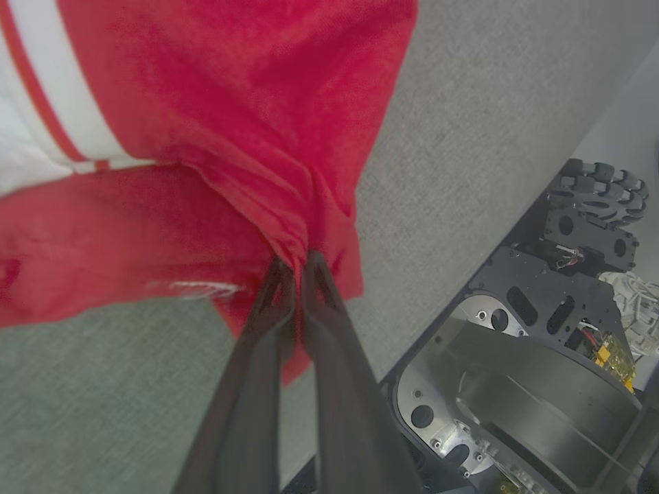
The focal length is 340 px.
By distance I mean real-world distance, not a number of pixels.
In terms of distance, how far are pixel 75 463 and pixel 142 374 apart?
0.035 metres

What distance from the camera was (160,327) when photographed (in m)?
0.107

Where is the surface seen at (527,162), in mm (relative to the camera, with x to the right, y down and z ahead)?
(96, -41, 165)

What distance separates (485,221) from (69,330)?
0.168 m

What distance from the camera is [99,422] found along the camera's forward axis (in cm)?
10.3

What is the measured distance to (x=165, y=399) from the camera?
0.110 metres

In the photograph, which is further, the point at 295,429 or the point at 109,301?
the point at 295,429

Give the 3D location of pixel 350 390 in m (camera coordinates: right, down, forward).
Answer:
(0.004, 0.027, 0.064)

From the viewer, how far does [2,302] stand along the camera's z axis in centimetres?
8.4

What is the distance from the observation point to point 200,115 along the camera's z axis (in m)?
0.093

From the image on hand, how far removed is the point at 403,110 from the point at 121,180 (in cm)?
10.6

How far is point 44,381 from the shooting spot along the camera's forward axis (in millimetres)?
96

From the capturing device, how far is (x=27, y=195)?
81 millimetres

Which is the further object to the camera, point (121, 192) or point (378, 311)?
point (378, 311)

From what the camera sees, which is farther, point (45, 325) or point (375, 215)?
point (375, 215)

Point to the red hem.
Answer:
(285, 226)

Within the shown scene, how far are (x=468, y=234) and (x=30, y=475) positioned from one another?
0.184 m

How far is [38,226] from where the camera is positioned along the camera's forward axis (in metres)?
0.082
